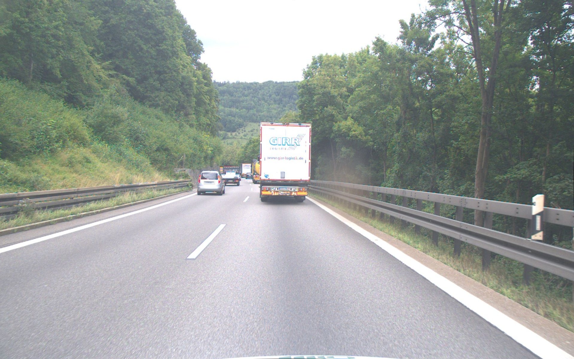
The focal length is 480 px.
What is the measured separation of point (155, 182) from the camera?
28.6 meters

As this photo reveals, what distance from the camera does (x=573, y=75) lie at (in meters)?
18.0

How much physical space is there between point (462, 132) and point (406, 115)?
466cm

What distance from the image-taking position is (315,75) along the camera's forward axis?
55265 mm

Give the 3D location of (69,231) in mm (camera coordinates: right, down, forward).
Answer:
(-5624, 1313, 12208)

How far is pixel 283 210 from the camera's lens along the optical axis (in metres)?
20.2

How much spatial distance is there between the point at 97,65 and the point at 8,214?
31.4 meters

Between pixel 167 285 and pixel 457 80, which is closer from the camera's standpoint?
pixel 167 285

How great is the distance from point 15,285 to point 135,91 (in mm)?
48388

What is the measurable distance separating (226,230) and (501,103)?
12.6m

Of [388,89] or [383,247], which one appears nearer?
[383,247]

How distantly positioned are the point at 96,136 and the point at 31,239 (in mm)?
22612

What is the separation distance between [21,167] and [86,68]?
2335cm

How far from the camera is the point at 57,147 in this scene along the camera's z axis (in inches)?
916

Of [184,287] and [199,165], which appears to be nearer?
[184,287]

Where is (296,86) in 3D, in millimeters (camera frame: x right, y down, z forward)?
(555, -9913, 55767)

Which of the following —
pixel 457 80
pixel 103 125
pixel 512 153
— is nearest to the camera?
pixel 512 153

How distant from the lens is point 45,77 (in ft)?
129

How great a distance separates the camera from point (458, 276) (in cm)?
732

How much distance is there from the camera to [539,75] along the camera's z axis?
19.2 meters

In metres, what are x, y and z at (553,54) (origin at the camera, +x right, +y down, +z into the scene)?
(8.86, -3.94, 16.36)

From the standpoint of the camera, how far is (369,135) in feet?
148

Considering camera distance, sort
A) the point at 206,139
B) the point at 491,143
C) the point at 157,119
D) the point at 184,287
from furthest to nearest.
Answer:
the point at 206,139 → the point at 157,119 → the point at 491,143 → the point at 184,287
